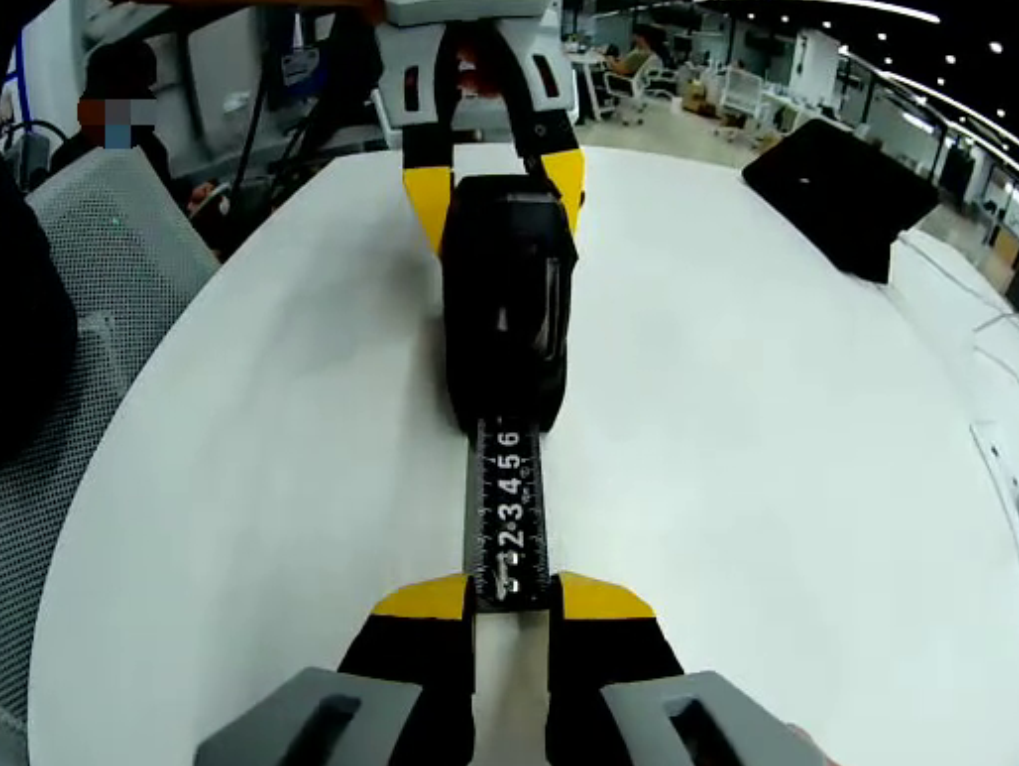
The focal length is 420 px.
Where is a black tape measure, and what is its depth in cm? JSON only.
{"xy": [512, 548], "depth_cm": 12.1}
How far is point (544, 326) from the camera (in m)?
0.149
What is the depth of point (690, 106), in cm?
394.2
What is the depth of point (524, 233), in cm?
14.0
